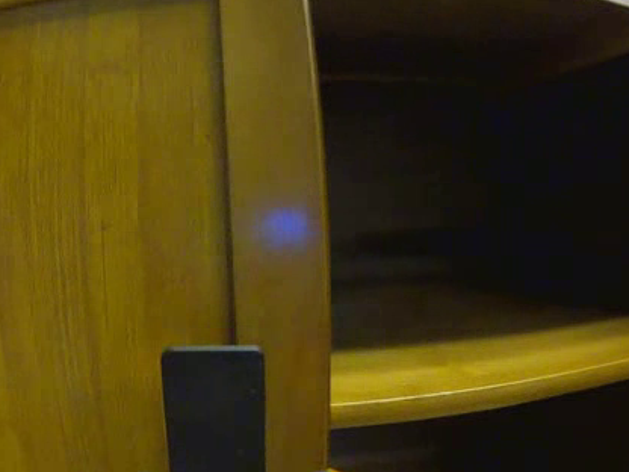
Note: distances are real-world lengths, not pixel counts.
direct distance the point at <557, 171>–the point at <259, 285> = 36.9 centimetres
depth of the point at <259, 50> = 16.8 centimetres
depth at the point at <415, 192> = 52.5 centimetres
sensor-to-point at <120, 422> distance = 16.5 centimetres
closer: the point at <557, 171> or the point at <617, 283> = the point at <617, 283>
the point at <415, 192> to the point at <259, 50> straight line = 38.1 centimetres
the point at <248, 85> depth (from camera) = 16.8 centimetres
